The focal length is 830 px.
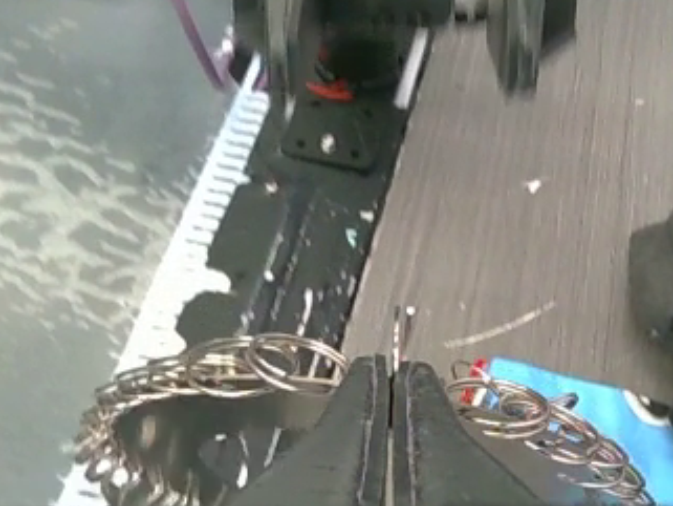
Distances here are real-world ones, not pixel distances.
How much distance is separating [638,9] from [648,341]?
316 mm

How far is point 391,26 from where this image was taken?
0.749ft

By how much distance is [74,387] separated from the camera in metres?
0.514

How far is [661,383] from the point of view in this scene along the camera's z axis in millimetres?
500

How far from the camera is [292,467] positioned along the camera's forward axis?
95 millimetres

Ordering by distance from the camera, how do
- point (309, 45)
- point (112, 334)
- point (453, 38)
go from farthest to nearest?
point (453, 38) → point (112, 334) → point (309, 45)

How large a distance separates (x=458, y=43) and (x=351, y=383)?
0.579m

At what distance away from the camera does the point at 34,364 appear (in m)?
0.523

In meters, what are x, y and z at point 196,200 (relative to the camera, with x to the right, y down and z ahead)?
(-0.097, -0.036, 0.586)

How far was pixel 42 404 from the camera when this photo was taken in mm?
509

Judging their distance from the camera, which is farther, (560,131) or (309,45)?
(560,131)

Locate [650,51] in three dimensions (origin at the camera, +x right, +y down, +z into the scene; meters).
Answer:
(0.257, -0.164, 0.657)

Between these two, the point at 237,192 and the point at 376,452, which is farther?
the point at 237,192

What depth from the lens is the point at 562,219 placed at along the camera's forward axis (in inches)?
22.48

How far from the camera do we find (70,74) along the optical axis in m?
0.654

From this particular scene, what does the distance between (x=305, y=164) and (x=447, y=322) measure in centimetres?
15.9
